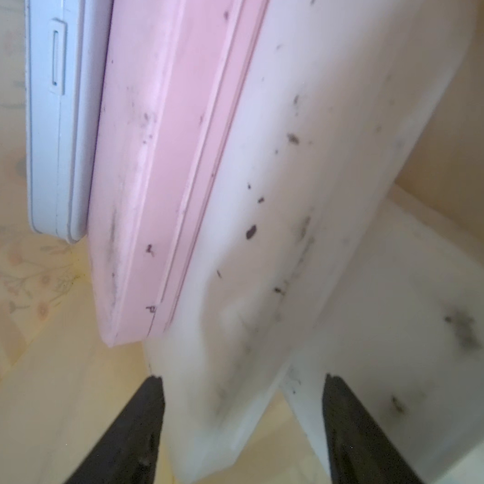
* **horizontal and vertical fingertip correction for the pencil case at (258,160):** Right 0.2 in, then up 2.4 in
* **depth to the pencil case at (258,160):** 3.7 in
